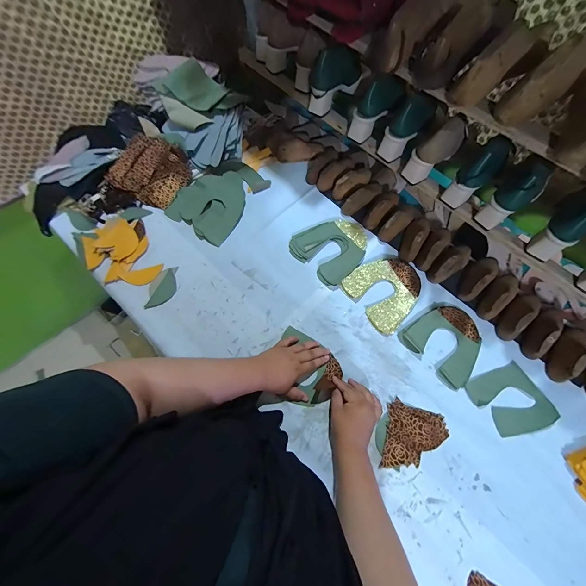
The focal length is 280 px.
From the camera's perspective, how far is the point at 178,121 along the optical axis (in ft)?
2.606

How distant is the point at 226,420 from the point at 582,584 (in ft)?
2.148

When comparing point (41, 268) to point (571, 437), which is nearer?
point (571, 437)

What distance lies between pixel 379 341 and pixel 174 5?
1140 millimetres

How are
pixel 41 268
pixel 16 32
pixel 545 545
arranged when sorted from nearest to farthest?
pixel 545 545 → pixel 16 32 → pixel 41 268

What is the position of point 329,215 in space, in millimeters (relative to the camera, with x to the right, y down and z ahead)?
(99, -213, 762)

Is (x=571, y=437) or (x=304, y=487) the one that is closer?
(x=304, y=487)

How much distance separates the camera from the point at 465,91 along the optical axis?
44.4 centimetres

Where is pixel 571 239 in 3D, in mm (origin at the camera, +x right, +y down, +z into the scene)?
(516, -100, 517)

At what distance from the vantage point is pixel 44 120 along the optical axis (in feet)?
2.687

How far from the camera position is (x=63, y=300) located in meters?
1.353

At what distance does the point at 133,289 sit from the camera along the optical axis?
26.52 inches

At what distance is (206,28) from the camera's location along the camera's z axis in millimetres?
931

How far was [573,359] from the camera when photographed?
0.555 m

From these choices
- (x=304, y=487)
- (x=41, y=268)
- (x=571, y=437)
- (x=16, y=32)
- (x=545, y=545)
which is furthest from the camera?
(x=41, y=268)

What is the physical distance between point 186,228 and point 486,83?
683mm

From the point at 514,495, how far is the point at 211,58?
58.40 inches

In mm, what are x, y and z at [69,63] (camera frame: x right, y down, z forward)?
(-613, -631, 765)

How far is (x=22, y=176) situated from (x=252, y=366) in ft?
3.272

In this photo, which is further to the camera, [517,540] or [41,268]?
[41,268]

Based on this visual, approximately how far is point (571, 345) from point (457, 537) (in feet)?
1.430

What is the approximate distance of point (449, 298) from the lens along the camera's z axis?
0.662 meters

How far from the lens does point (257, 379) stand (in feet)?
1.622
